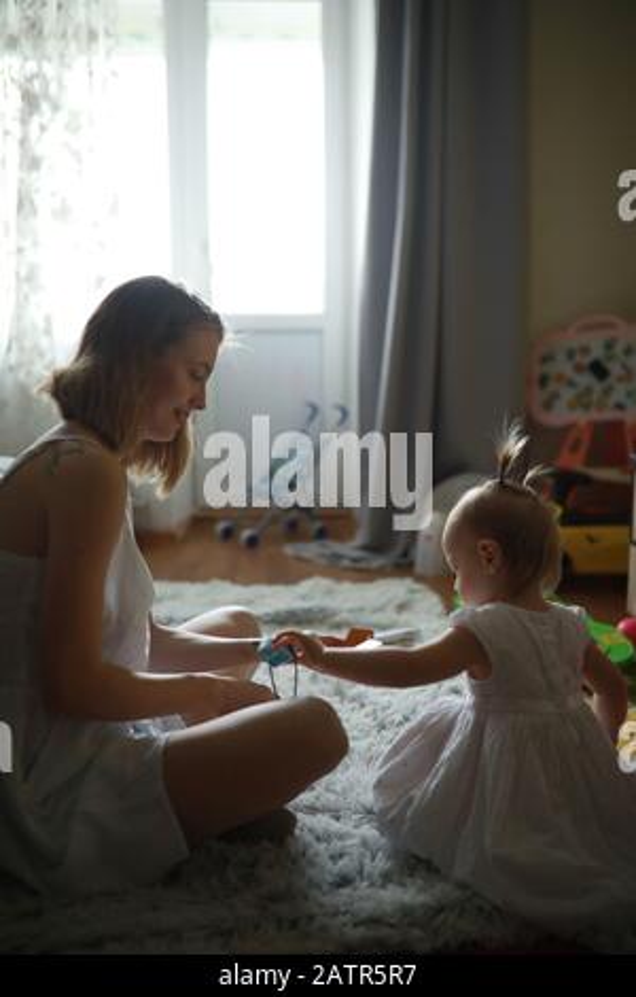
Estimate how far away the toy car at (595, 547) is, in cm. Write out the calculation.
Endpoints: (562, 550), (629, 550)
Actual span ≈ 19.0 cm
Span in the image = 629 − 562 = 67 px
Focal length ≈ 980 px
Distance from the camera = focal length × actual span ÷ span in the image = 980 × 19.0 ÷ 67 = 277.9 cm
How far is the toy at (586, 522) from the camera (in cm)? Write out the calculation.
Endpoints: (591, 468), (591, 576)
Actual span ≈ 31.6 cm
Span in the image = 576 − 468 = 108 px
Distance from the camera = focal length × actual span ÷ span in the image = 980 × 31.6 ÷ 108 = 286.7 cm
